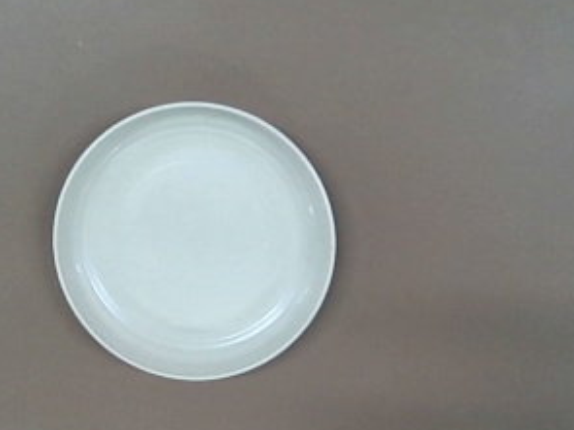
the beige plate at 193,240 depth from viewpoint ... 549 mm
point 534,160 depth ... 558 mm
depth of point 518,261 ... 568 mm
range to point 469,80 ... 547 mm
